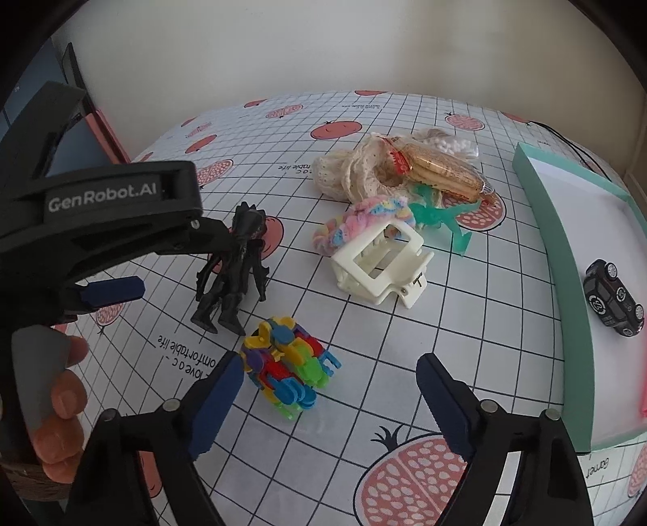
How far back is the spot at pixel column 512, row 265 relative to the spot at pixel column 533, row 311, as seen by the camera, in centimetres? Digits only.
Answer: 2.1
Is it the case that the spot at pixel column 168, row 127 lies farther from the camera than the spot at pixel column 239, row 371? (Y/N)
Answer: Y.
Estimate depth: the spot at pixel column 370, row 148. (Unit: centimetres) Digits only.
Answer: 16.9
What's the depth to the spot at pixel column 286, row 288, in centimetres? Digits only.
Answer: 16.9
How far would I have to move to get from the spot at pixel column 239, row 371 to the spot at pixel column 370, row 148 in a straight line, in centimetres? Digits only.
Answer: 17.4
